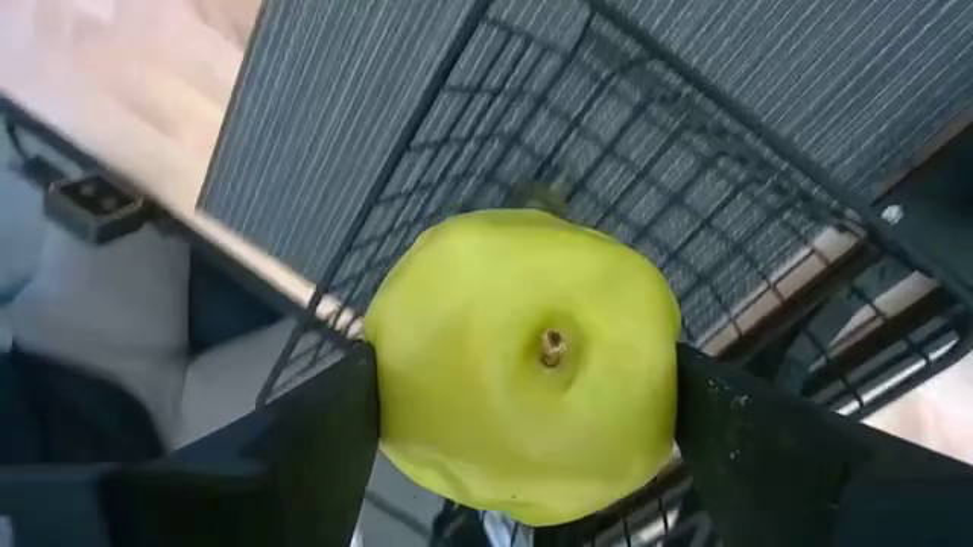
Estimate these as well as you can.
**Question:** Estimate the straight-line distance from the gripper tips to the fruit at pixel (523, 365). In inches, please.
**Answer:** 0.5 in

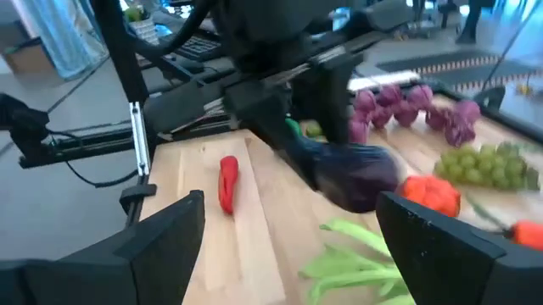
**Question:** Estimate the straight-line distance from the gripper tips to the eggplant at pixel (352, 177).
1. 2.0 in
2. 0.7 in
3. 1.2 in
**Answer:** 1

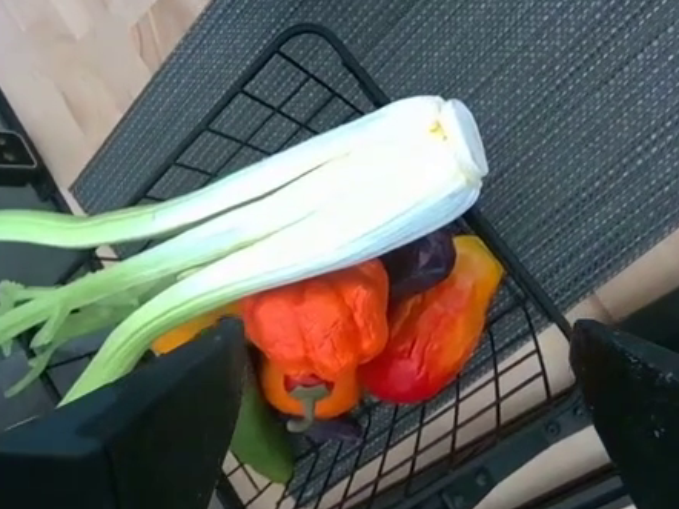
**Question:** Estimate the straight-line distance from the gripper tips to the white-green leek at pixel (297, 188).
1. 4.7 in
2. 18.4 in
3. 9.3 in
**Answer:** 1

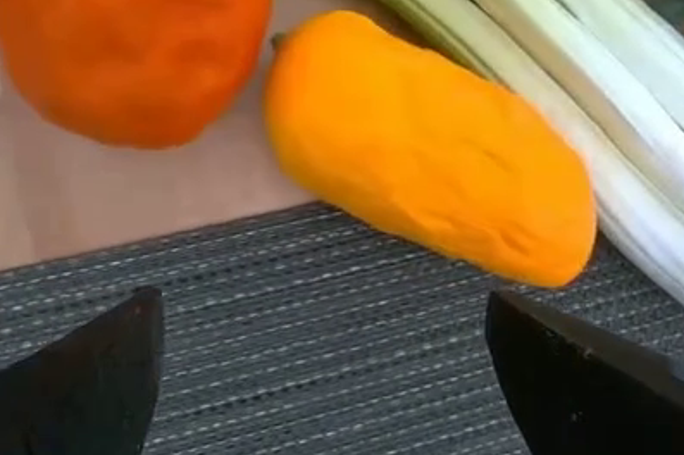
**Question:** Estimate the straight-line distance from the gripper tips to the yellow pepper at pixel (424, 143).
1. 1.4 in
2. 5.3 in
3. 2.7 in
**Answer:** 3

